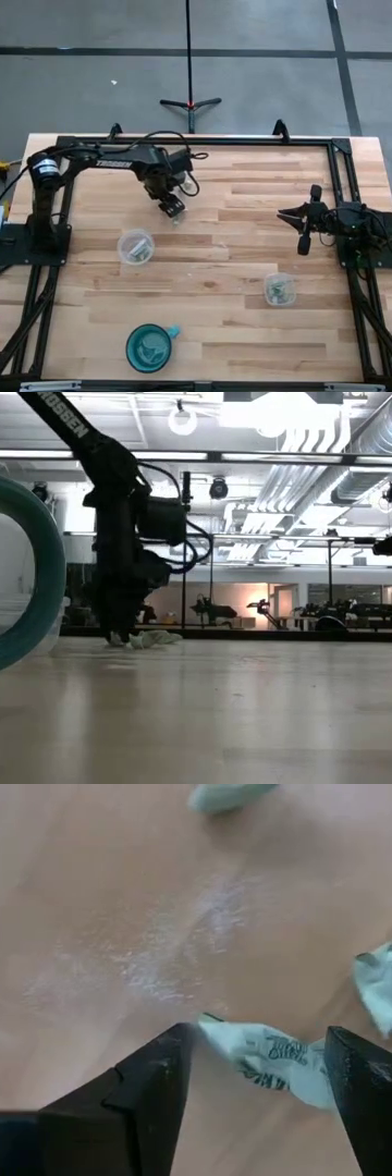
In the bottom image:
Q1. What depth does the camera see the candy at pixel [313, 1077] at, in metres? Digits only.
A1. 0.104

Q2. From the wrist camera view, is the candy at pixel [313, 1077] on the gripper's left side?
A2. no

